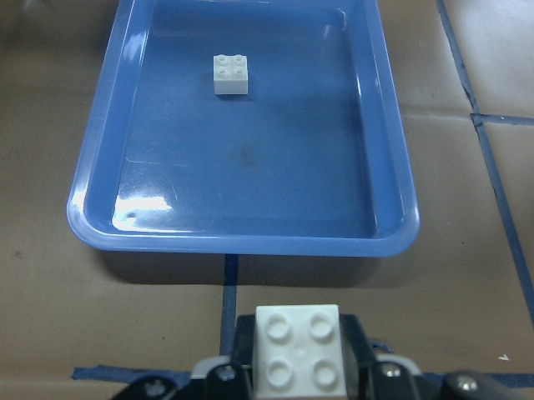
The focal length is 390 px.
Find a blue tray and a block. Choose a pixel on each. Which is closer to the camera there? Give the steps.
Blue tray: at (294, 167), depth ~ 34.3 cm
Block: at (297, 337), depth ~ 14.6 cm
Depths: 14.6 < 34.3
Closer to the camera: block
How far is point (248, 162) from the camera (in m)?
0.342
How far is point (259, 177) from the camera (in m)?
0.335
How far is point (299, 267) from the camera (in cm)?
30.1
